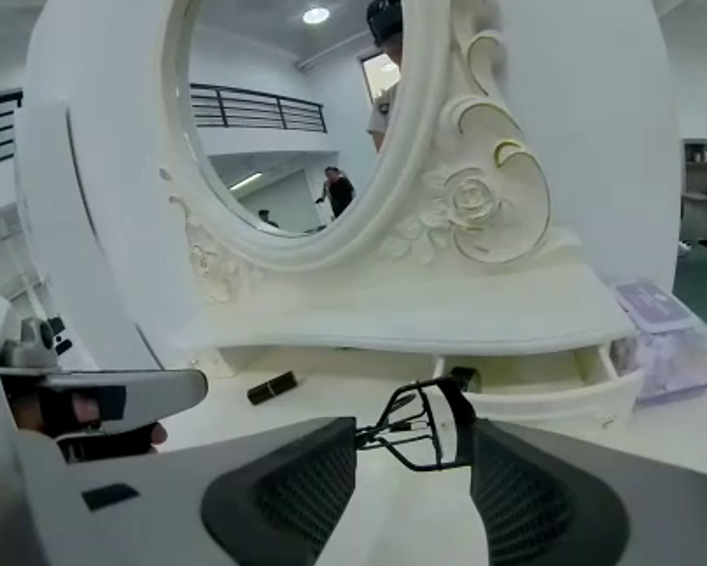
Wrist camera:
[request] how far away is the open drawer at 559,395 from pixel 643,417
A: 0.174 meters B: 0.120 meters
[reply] B
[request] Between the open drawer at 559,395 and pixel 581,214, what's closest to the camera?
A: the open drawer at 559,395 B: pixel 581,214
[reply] A
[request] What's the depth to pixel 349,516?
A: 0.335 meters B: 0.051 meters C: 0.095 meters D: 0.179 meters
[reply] D
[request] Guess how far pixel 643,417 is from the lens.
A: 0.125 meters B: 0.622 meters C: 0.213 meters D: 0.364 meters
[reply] A
